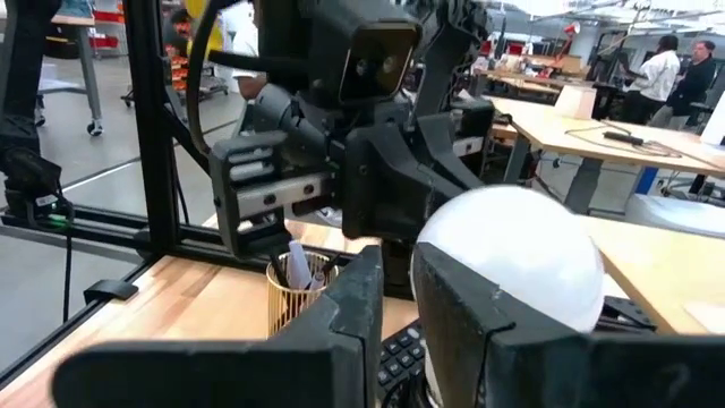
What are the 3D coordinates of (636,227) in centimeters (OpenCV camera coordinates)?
(70.4, 6.8, 93.0)

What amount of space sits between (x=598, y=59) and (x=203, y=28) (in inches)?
189.75

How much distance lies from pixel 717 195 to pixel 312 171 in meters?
4.126

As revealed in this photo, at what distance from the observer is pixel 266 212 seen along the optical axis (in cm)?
17.7

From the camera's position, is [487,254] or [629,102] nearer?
[487,254]

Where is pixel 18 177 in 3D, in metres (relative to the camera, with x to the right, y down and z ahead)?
(-0.507, -0.034, 0.539)

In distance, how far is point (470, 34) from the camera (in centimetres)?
42.8

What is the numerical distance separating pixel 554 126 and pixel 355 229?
2.164 m

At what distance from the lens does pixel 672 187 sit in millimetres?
3183

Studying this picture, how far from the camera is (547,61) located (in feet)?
13.404

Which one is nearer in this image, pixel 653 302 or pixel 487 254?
pixel 487 254

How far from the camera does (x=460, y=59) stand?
450mm

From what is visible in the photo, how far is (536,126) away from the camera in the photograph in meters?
1.949

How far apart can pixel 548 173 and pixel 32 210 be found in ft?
11.690

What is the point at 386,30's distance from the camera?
179 millimetres

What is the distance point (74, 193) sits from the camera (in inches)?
87.05

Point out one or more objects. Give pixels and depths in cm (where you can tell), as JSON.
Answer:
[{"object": "globe", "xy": [499, 243], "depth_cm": 10.0}, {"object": "gold mesh cup", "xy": [297, 294]}, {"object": "glass", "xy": [515, 261]}]

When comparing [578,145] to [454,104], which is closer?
[454,104]
